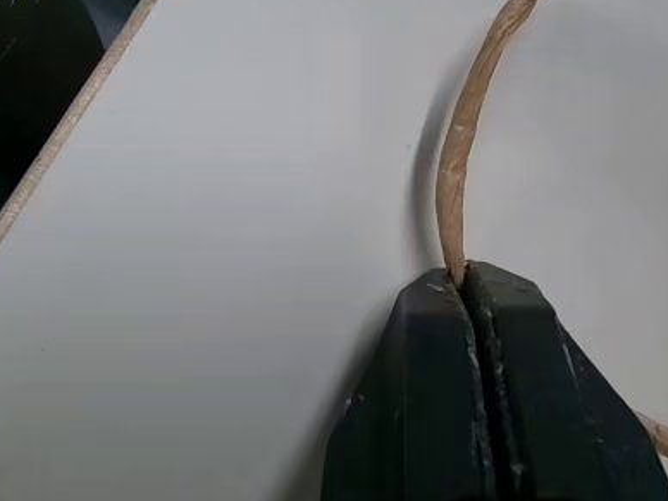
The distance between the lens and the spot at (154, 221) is 95 mm.
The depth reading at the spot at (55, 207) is 92 mm.
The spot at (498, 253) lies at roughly 106 mm from the camera.
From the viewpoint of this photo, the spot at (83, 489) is 88 mm away.
